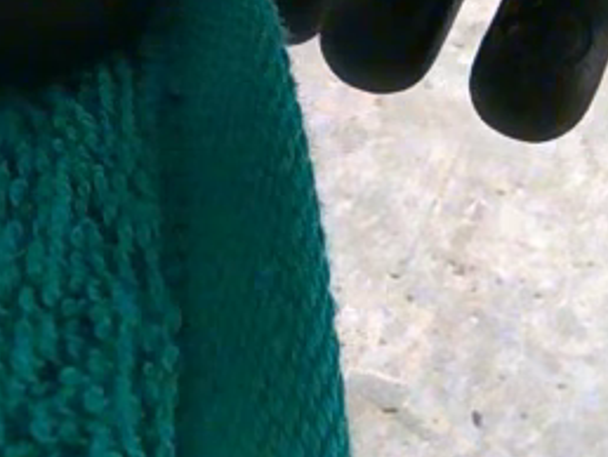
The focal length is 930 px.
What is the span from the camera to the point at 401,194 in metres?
0.76

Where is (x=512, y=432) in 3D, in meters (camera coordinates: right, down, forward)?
(0.154, 0.149, 0.723)

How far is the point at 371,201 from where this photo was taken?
0.76 m

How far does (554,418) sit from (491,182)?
186mm

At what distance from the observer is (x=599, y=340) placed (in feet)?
2.43

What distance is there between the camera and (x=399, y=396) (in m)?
0.72

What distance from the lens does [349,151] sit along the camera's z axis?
0.77 metres

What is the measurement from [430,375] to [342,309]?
8.1cm

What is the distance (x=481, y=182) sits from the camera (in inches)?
30.16

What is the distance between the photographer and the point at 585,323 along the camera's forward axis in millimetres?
743

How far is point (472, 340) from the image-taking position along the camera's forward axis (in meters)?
0.74

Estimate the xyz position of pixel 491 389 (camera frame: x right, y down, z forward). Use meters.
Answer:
(0.140, 0.120, 0.729)

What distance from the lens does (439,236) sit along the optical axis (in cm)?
75.5

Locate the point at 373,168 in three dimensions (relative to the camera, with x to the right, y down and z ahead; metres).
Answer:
(0.056, -0.050, 0.765)
